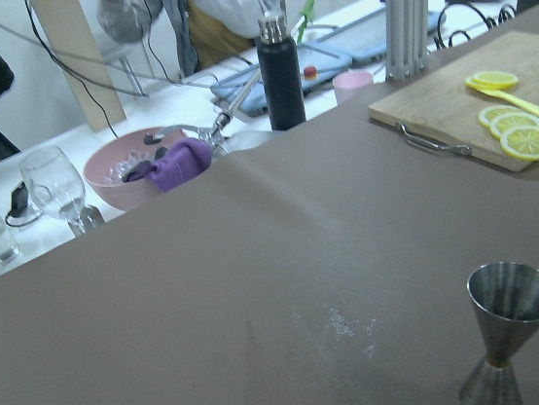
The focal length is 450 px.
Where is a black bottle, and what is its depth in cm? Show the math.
Pixel: (279, 73)
Edge pixels: (260, 69), (298, 62)
Apparent span = √((298 − 260)² + (69 − 62)²) = 39 px
Actual span ≈ 6.9 cm
Depth = focal length × actual span ÷ apparent span = 450 × 6.9 ÷ 39 = 79.6 cm
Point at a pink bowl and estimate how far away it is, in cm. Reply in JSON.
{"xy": [132, 194], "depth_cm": 73.8}
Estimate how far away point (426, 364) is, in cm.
36.2
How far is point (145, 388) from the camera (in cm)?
41.0
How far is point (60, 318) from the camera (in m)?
0.510
